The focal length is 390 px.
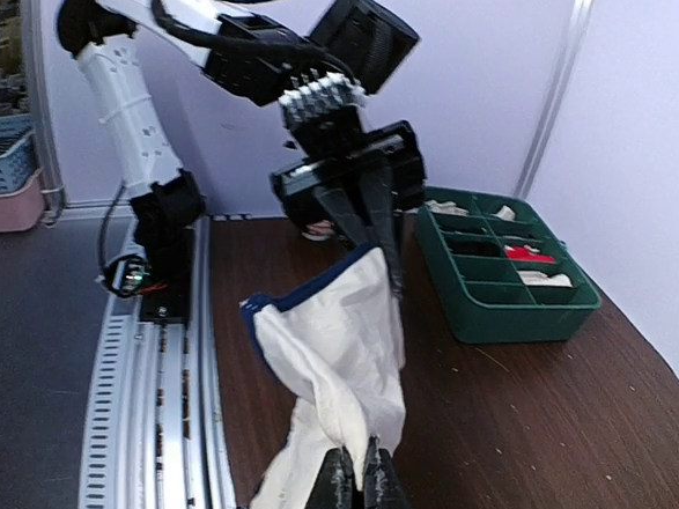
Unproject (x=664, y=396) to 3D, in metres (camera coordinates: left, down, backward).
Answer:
(-0.515, 0.227, -0.445)

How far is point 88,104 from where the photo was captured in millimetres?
548

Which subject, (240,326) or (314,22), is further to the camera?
(314,22)

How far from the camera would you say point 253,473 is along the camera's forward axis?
0.333 m

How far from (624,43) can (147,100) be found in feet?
2.714

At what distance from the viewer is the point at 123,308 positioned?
1.529ft

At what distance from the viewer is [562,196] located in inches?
30.17

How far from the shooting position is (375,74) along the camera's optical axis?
0.885 feet

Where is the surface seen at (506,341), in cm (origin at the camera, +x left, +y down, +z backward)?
(-23.3, 12.3, -50.8)

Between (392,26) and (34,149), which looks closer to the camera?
(392,26)

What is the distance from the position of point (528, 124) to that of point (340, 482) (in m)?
0.897

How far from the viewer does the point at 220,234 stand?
628mm

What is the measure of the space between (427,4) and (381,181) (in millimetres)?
533

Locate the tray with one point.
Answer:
[503,299]

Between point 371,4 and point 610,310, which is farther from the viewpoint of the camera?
point 610,310

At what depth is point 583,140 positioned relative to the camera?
69.4 centimetres

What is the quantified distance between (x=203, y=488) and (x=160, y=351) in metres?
0.179

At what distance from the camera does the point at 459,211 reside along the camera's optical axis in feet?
2.300

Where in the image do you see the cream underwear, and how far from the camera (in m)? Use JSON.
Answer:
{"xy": [337, 351], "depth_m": 0.142}
